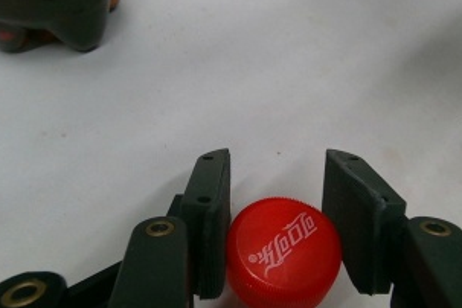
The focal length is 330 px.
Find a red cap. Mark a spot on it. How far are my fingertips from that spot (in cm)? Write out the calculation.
Where the fingertips would meet: pixel (283, 197), depth ≈ 11.4 cm
Red cap: pixel (282, 256), depth ≈ 8.4 cm
Forward = object depth - fingertip depth = 8.4 - 11.4 = -3.0 cm
Right of the fingertips ≈ -0.2 cm
Down from the fingertips ≈ 1.3 cm
Total distance = √(forward² + right² + down²) = √((-3.0)² + (-0.2)² + 1.3²) = 3.3 cm
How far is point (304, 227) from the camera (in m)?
0.09
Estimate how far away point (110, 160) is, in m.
0.12
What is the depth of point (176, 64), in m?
0.14
